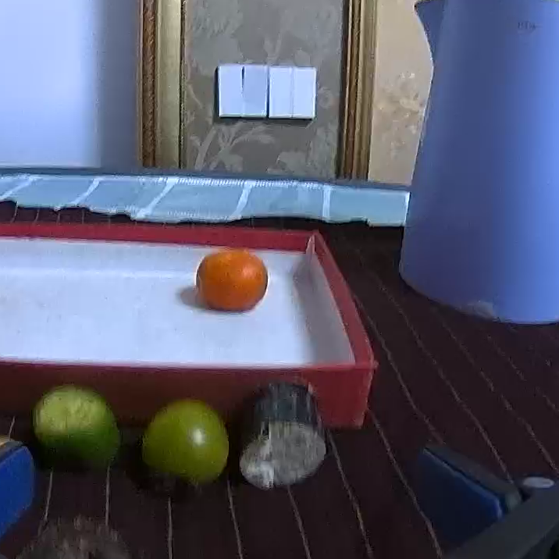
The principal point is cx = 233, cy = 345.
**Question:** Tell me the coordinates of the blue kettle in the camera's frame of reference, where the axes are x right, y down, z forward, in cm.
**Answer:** (19.6, -9.6, 33.1)

